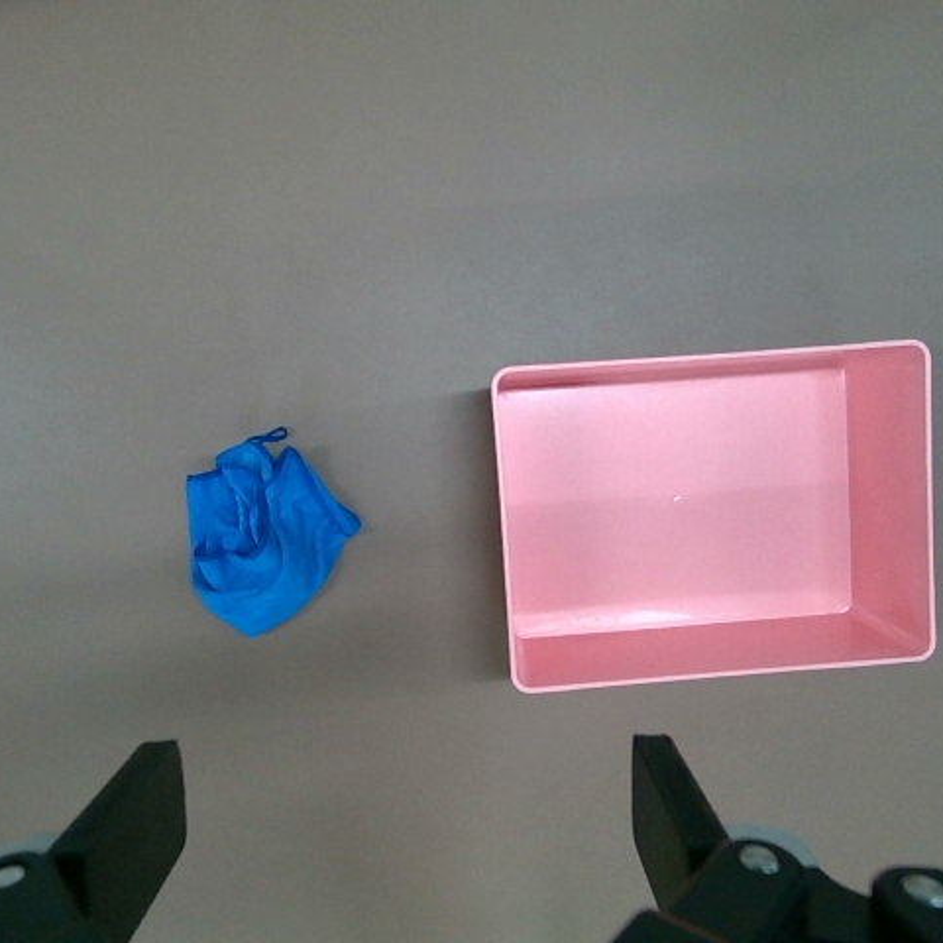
Measured across, the blue cloth trash comes to 13.5 cm.
